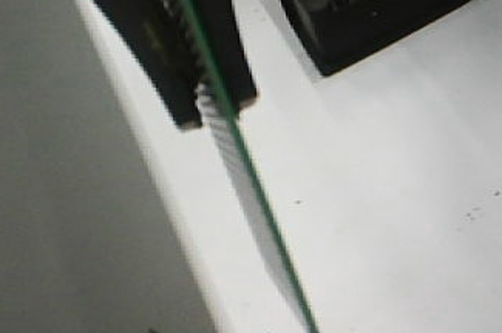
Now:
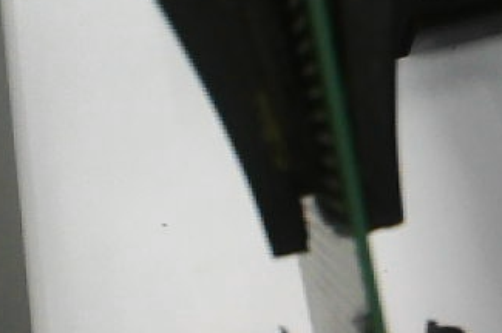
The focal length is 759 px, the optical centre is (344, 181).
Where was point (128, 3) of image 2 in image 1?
hidden
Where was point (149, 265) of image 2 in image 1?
[296, 242]
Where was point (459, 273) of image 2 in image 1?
out of view
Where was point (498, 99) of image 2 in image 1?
out of view
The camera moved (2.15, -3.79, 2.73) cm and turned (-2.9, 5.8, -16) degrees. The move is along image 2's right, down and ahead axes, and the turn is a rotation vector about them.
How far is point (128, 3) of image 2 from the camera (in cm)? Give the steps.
Same point in image 1: hidden, so can't triangulate
Estimated depth: about 41.1 cm
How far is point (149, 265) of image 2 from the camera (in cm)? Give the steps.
Same point in image 1: (296, 242)
Lens distortion: small
Without the rotation = (296, 242) rotated by (2.9, -5.8, 16) degrees = (209, 178)
Disparity in y = 178 - 265 = -87 px
Pixels from centre = 178 - 181 = -3 px
Depth = (focal length * move down - pixels from centre * move ahead) / disparity = (759 * (-3.79) - (-3) * 2.73) / (-87) = (-2876.61 - (-8.19)) / (-87) = -2868.42 / (-87) = 33.0 cm
